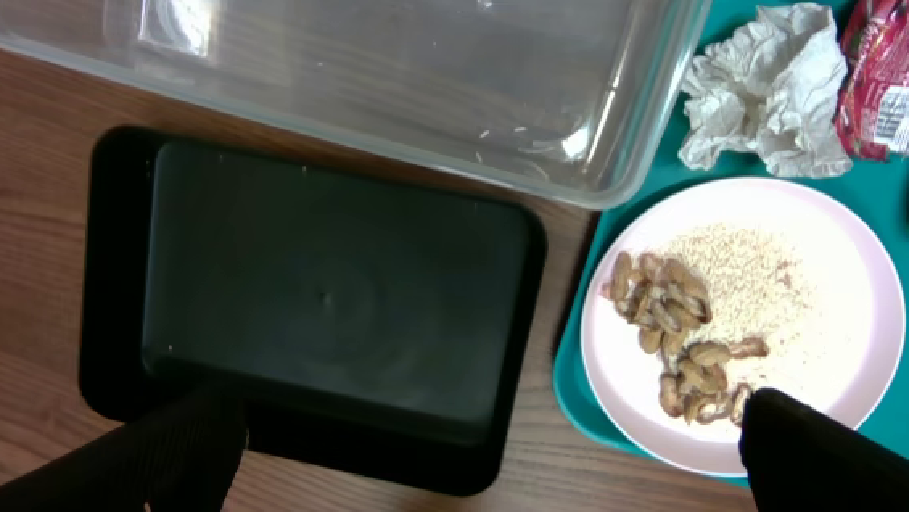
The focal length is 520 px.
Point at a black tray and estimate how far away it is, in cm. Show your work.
Location: (341, 285)
Edge pixels: (86, 268), (521, 357)
Span in pixels = sqrt((521 - 86)**2 + (357 - 268)**2) = 444 px
Real span ~ 27.5 cm
Depth = focal length * real span / span in pixels = 520 * 27.5 / 444 = 32.2 cm
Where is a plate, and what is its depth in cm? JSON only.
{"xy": [777, 206], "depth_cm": 30.4}
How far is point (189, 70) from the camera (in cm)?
32.3
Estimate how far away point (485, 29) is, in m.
0.311
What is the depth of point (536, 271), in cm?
32.9
